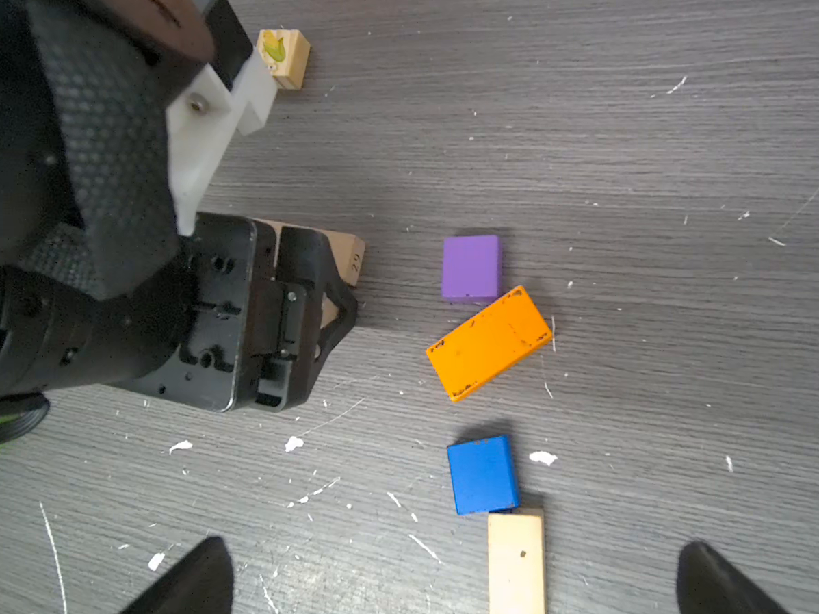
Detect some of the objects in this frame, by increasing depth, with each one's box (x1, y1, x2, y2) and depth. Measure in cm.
- blue cube: [447, 435, 519, 515]; 21.5 cm
- orange block: [426, 287, 553, 402]; 22.5 cm
- purple cube: [441, 235, 502, 302]; 23.4 cm
- long wooden block: [261, 219, 365, 328]; 25.3 cm

